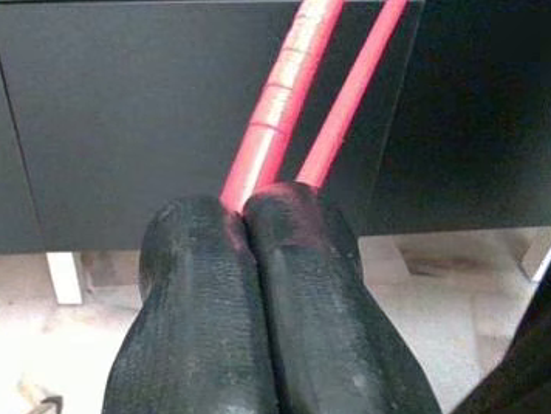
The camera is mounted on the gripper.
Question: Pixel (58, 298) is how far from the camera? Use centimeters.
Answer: 87.9 cm.

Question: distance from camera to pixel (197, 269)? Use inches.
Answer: 2.8 in.

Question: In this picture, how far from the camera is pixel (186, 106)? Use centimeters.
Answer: 57.0 cm.

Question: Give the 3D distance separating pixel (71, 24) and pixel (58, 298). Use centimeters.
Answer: 49.7 cm.

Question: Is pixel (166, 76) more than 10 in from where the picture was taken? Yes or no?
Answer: Yes.

